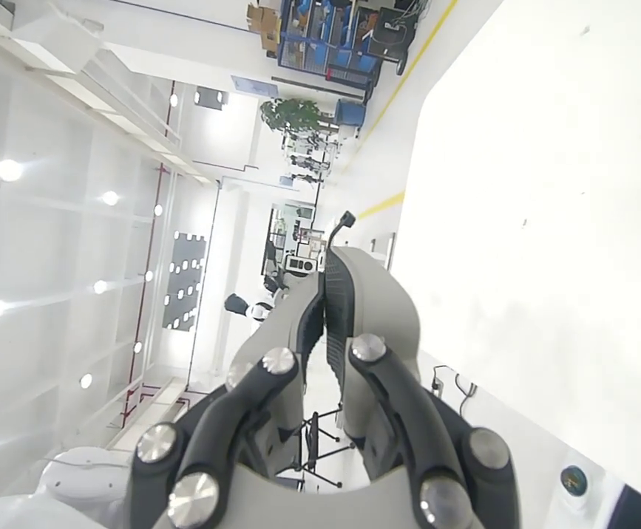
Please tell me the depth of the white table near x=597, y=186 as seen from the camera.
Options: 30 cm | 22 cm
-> 30 cm
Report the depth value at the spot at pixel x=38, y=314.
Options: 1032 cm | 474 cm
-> 474 cm
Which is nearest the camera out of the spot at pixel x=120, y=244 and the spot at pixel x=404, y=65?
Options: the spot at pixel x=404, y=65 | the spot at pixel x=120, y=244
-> the spot at pixel x=404, y=65
